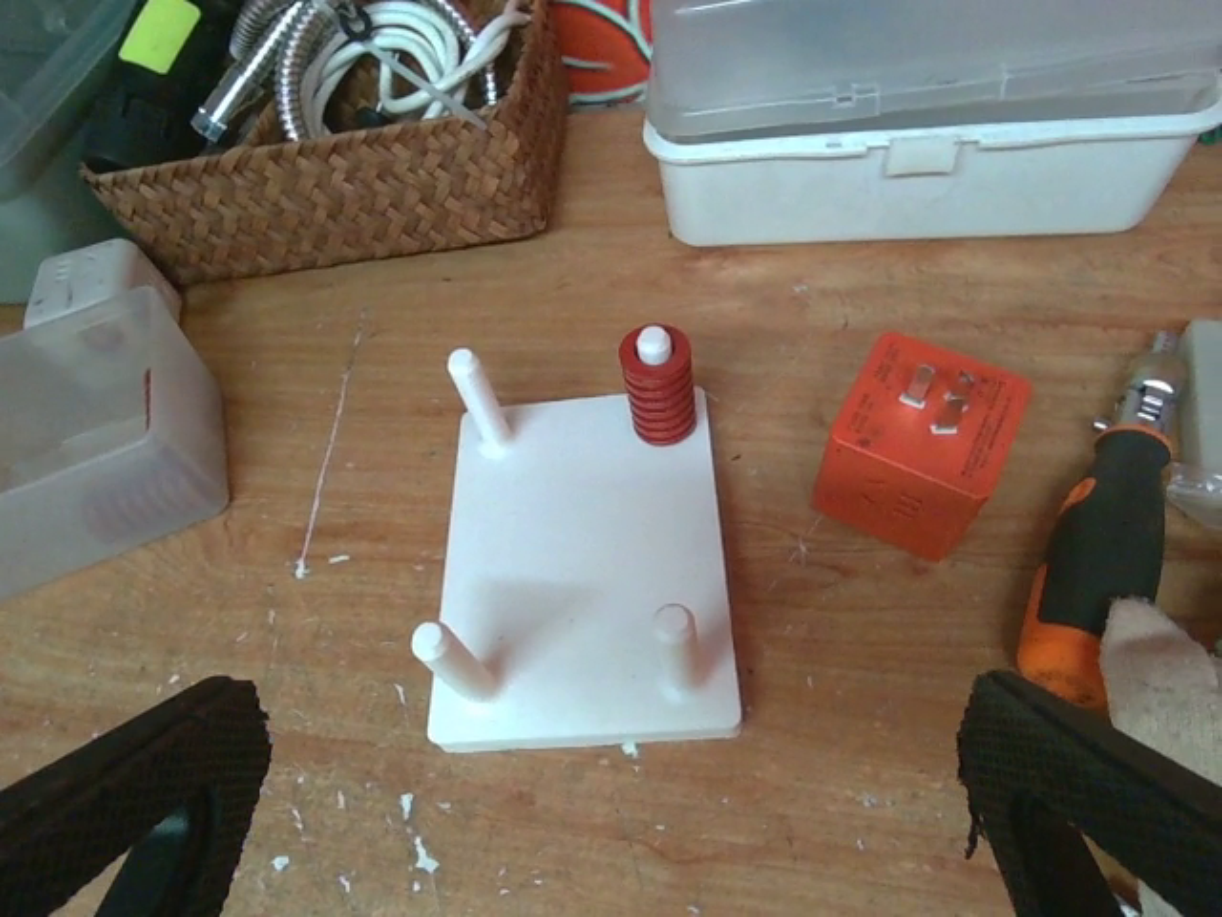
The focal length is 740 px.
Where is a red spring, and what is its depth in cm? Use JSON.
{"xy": [659, 390], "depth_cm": 30.5}
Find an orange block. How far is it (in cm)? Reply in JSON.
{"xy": [930, 415], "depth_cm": 27.7}
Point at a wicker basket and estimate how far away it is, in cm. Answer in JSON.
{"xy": [273, 205], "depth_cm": 42.3}
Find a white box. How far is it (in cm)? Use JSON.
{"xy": [1089, 161], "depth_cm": 35.1}
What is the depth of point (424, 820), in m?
0.281
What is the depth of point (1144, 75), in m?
0.322
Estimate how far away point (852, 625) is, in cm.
29.8
